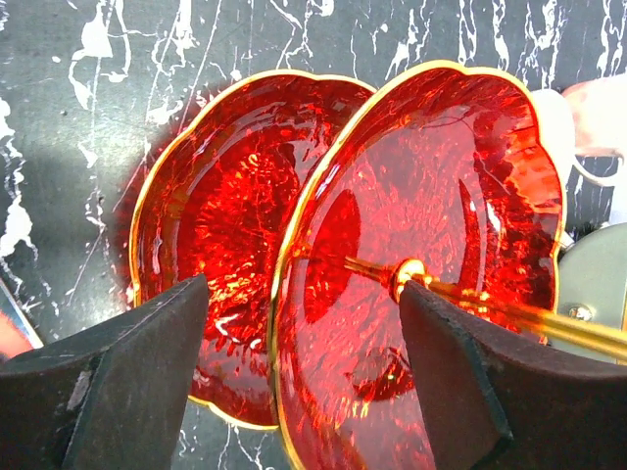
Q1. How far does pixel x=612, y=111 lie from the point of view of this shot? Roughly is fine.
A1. 39 cm

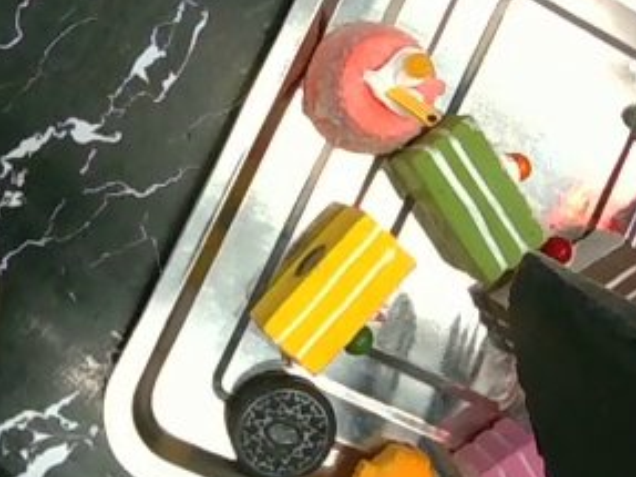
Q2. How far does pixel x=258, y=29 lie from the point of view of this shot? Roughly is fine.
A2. 36 cm

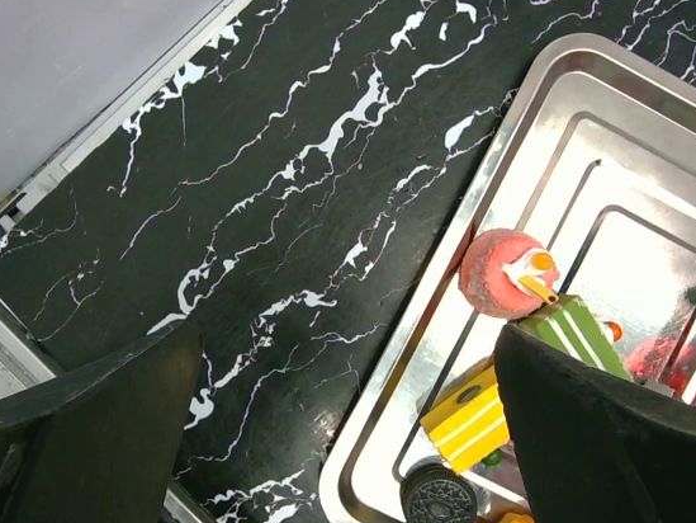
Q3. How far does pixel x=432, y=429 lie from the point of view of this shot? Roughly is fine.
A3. 29 cm

